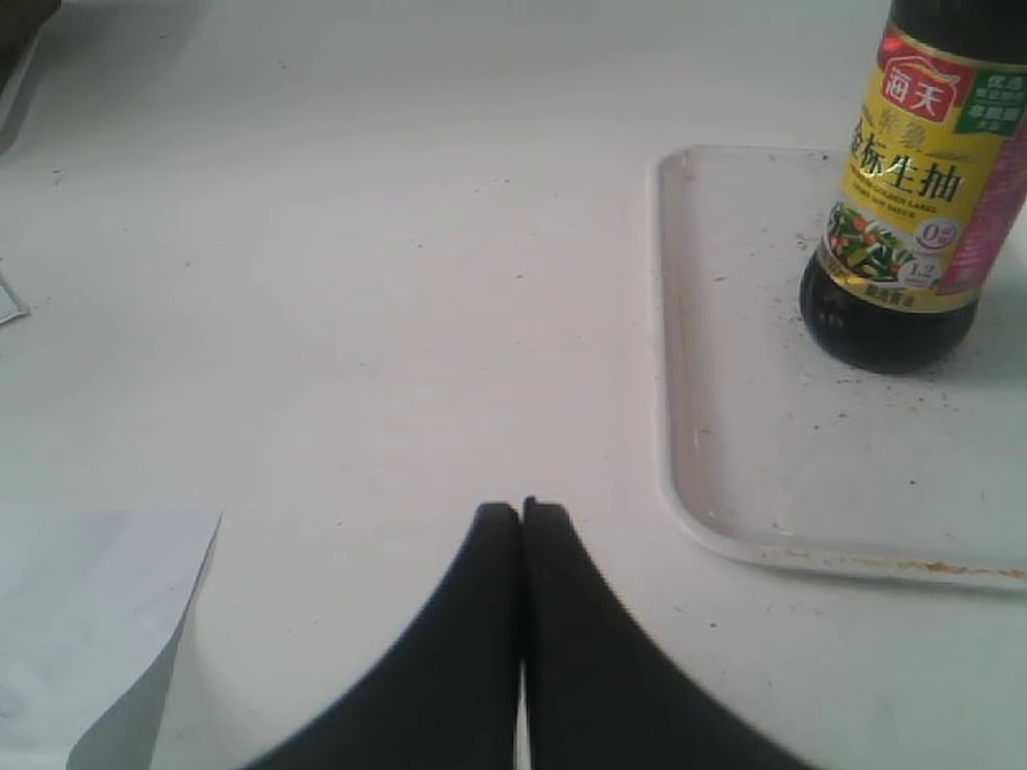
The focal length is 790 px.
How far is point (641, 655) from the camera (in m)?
0.076
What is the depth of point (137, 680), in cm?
23.5
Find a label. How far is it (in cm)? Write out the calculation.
Position in the image: (933, 196)
Edges: (895, 309), (971, 60)
Apparent size = √((971 - 895)² + (309 - 60)²) = 260 px
True size ≈ 9.2 cm
Distance = focal length · true size / apparent size = 790 · 9.2 / 260 = 28.0 cm
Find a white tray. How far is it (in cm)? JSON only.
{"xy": [811, 464], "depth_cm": 29.1}
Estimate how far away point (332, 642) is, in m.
0.243
